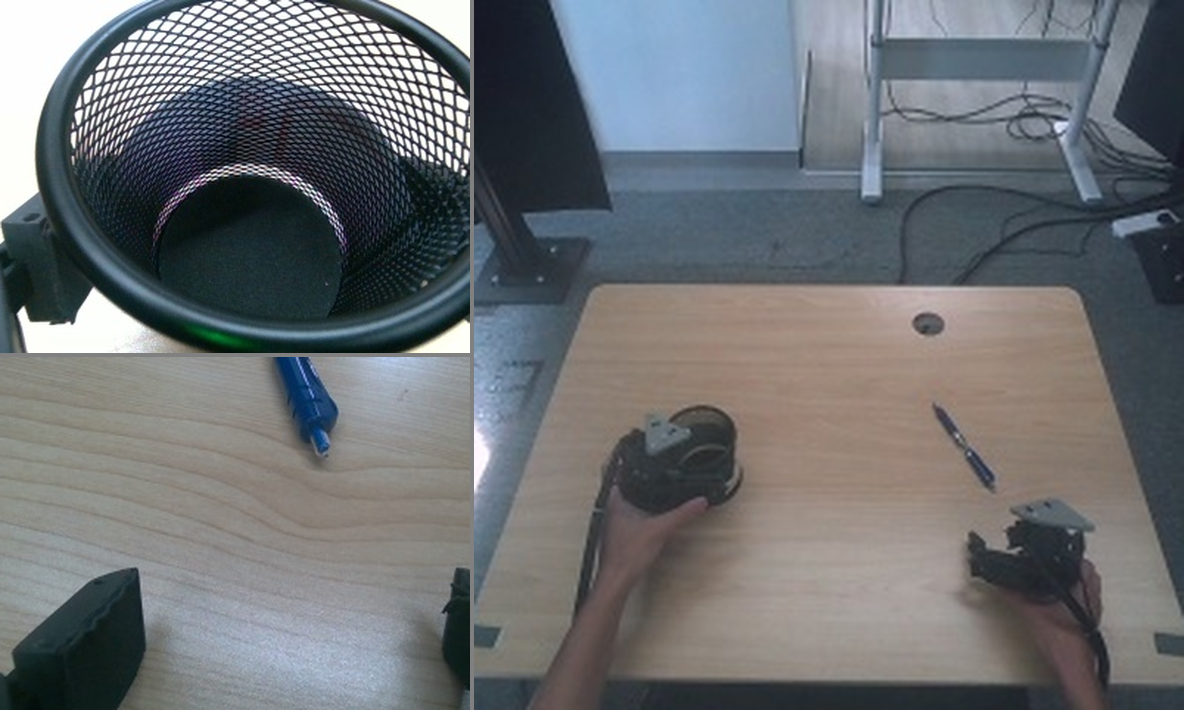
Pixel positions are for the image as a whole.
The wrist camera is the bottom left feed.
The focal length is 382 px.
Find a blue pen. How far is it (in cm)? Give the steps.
Location: (309, 398)
Edge pixels: (289, 410), (330, 396)
Apparent size = √((330 - 289)² + (410 - 396)²) = 43 px
True size ≈ 1.5 cm
Depth = focal length × true size / apparent size = 382 × 1.5 / 43 = 13.3 cm
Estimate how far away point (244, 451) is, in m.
0.135
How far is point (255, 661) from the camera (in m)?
0.100
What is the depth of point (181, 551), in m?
0.116
